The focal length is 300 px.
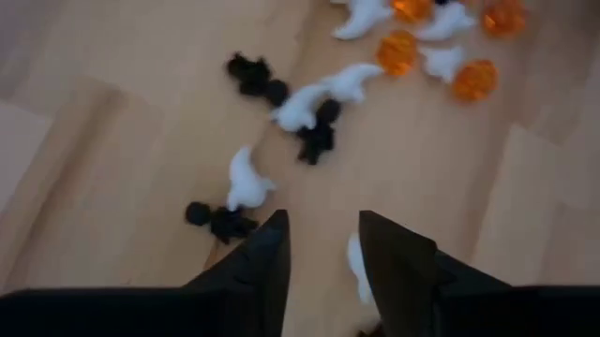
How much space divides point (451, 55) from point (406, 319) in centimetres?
15.9

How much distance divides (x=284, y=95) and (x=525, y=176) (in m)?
0.157

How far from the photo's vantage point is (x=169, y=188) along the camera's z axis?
5.93 inches

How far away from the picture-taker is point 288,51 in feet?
0.549

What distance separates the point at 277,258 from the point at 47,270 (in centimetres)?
12.9

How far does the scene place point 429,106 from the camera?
17.9 cm

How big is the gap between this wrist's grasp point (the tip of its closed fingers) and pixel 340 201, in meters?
0.056

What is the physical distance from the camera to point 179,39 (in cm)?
15.8

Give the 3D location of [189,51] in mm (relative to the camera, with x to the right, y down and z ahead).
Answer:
(-59, -63, 158)

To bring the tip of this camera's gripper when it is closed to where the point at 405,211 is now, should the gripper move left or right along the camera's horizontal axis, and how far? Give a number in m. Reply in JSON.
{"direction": "right", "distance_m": 0.048}

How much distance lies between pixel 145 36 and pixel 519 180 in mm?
230

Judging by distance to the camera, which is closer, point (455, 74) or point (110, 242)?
point (110, 242)

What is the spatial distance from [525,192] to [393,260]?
0.521ft

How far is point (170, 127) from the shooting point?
153mm

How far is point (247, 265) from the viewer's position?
0.065m

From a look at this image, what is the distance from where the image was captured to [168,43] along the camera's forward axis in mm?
157

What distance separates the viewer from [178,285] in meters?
0.147

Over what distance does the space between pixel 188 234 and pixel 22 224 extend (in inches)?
2.92

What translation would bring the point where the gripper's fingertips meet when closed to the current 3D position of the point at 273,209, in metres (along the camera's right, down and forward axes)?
(-0.025, 0.001, 0.049)

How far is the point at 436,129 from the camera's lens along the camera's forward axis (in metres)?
0.179

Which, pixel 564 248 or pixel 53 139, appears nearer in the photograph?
pixel 53 139

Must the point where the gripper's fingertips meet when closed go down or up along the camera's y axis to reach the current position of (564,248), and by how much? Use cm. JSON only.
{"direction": "down", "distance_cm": 2.9}

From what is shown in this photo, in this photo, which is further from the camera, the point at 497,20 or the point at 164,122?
the point at 497,20

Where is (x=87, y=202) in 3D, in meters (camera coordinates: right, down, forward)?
(-0.103, 0.015, 0.144)

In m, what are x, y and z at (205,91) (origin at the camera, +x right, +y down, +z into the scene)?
(-0.050, -0.042, 0.158)
